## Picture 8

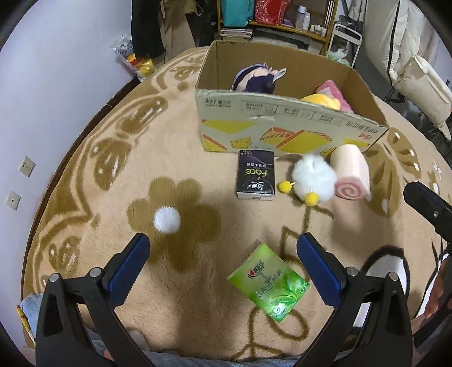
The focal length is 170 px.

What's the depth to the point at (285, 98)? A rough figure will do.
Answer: around 141 millimeters
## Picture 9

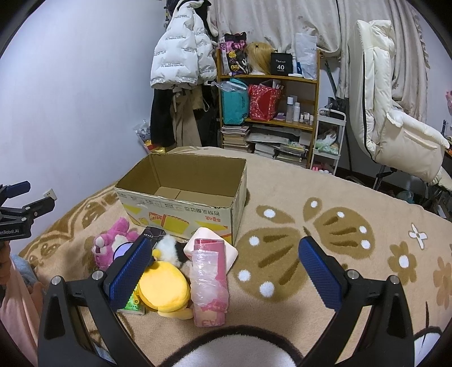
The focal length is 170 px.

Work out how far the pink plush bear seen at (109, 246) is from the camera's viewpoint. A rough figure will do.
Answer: around 259 millimeters
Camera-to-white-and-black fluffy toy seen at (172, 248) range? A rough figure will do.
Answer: around 276 millimeters
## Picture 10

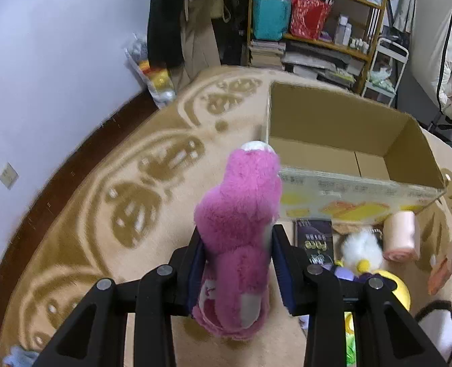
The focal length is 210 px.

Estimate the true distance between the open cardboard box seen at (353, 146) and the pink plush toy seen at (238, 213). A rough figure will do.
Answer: around 312 millimeters
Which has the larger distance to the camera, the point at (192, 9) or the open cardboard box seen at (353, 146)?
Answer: the point at (192, 9)
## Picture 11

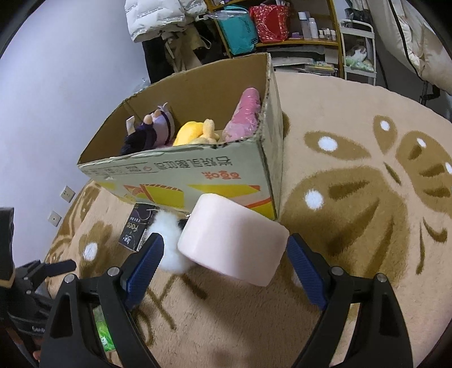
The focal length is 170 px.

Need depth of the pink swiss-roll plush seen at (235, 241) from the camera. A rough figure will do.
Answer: around 117 millimeters
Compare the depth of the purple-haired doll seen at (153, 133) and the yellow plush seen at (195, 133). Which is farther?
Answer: the purple-haired doll
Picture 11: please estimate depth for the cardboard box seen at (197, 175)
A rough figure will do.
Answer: around 119 millimeters
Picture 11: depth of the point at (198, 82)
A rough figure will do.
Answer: around 197 millimeters
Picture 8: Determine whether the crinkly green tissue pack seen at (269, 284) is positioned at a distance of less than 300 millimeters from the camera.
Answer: yep
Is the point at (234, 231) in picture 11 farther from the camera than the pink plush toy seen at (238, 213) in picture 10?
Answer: yep
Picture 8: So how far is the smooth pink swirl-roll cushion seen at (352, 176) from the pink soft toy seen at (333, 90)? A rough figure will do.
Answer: around 162 millimeters
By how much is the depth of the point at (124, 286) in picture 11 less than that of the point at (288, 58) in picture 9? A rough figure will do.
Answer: 788 millimeters
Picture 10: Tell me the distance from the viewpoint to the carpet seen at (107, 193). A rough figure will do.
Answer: around 290 millimeters
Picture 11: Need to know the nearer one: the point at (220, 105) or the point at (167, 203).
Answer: the point at (167, 203)
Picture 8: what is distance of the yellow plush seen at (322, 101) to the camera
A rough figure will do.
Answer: around 187 millimeters
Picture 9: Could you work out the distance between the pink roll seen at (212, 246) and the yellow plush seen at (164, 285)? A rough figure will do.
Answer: around 96 millimeters
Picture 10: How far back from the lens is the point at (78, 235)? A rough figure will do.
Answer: around 250 millimeters
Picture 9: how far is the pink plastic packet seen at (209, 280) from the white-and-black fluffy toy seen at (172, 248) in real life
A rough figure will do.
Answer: around 92 millimeters
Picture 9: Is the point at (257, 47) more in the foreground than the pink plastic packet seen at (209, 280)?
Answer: nope
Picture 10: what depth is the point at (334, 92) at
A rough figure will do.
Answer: around 236 millimeters
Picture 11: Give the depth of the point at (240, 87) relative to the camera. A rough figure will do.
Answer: around 192 millimeters
